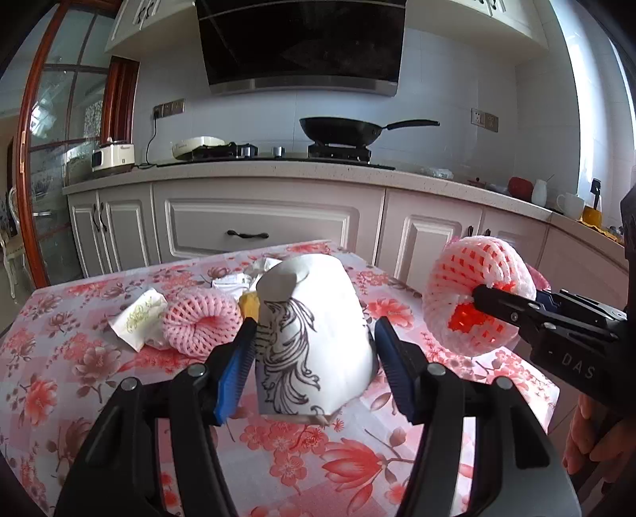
Q1. Which is at less depth: the white paper bag or the printed wrapper? Tell me briefly.
A1. The nearer one is the white paper bag.

Q2. how wide would u say the white paper bag is
Tell me briefly.
A2. Just about 2 inches.

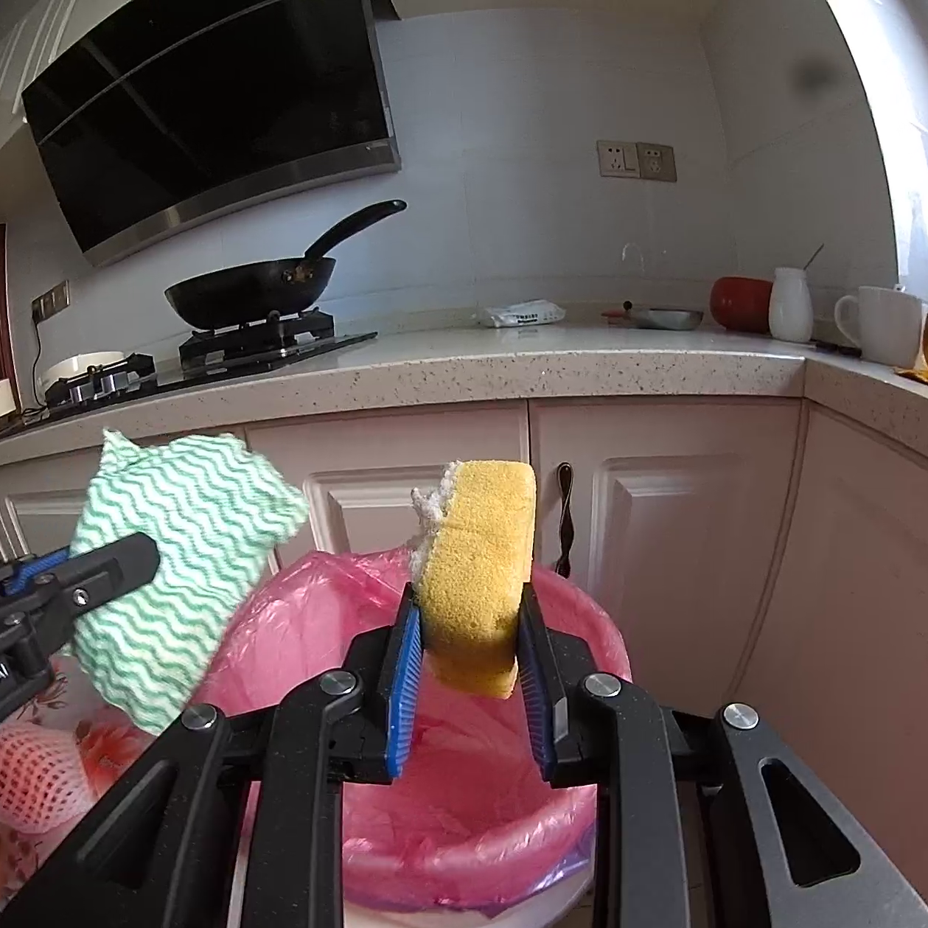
Q3. Which is at less depth: the yellow sponge or the black wok? Tell me briefly.
A3. The nearer one is the yellow sponge.

